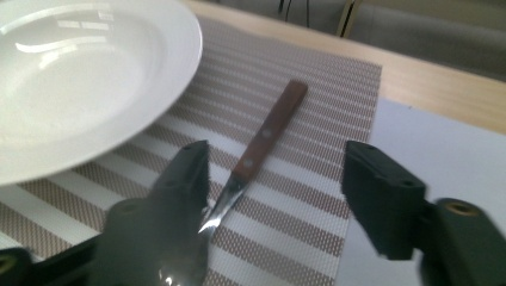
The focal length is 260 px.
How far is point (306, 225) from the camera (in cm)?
14.8
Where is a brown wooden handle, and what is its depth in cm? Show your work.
Position in the image: (276, 122)
Edges: (262, 125), (278, 135)
Size in the image = √((278 − 262)² + (135 − 125)²) = 19 px
Physical size ≈ 1.3 cm
Distance from the camera = focal length × physical size ÷ size in the image = 260 × 1.3 ÷ 19 = 17.8 cm
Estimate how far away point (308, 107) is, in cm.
20.3
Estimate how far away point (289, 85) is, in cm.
20.3
